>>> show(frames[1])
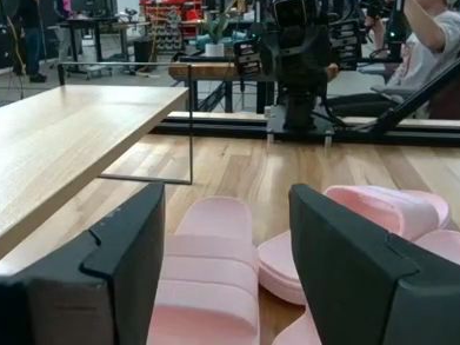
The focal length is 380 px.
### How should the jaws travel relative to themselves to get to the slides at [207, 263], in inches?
Looks like 0.1 inches left, 5.9 inches down and 6.4 inches forward.

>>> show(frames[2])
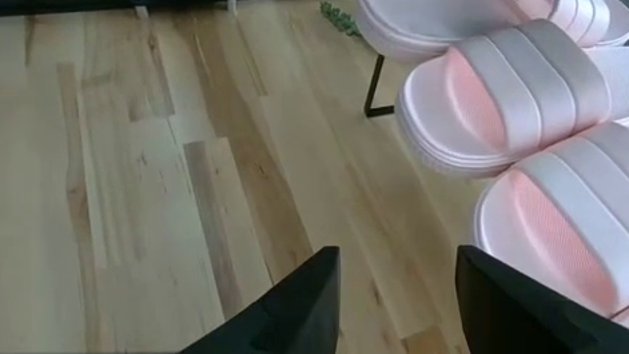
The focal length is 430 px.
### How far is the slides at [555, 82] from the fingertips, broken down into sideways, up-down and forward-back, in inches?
Travel 4.3 inches right, 0.9 inches up and 7.0 inches forward.

